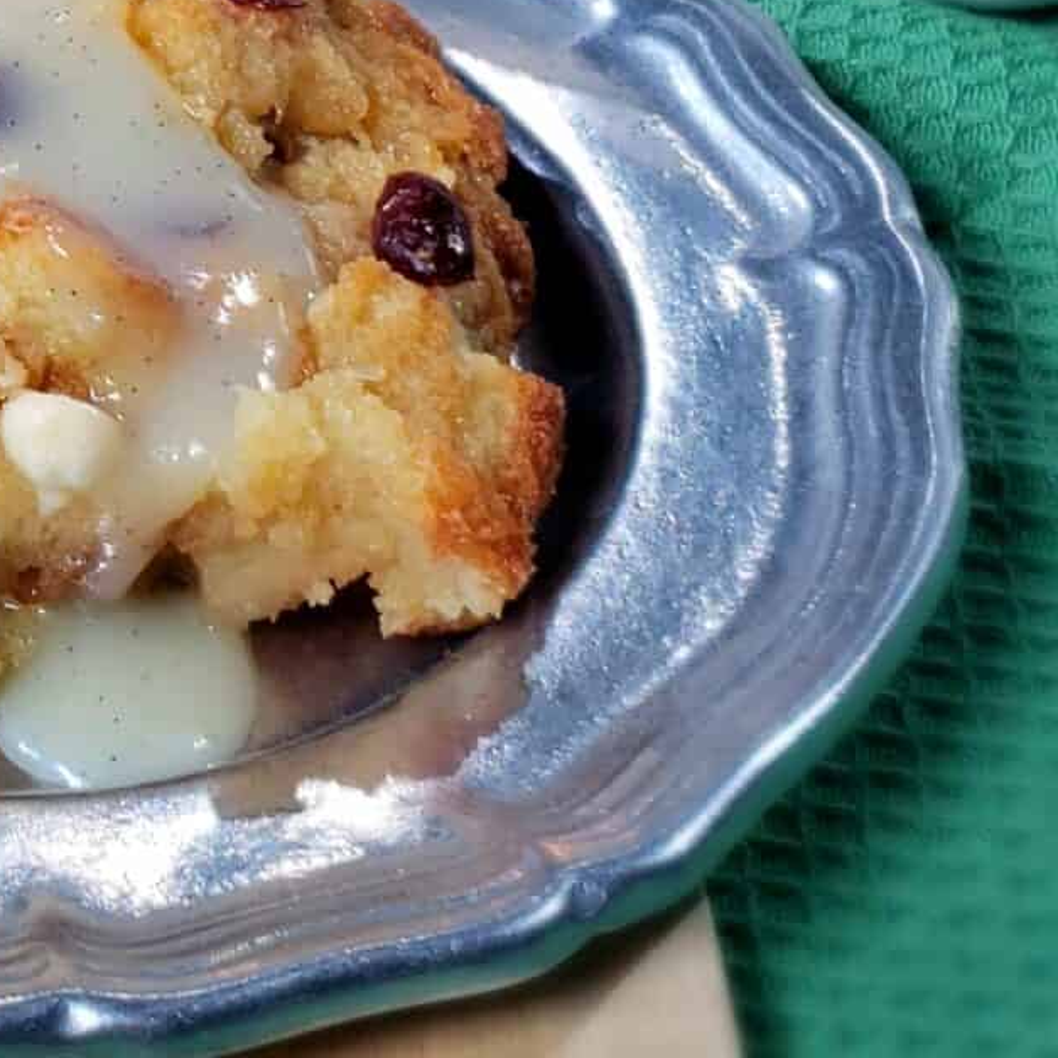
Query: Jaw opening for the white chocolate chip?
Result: 1.1 centimeters.
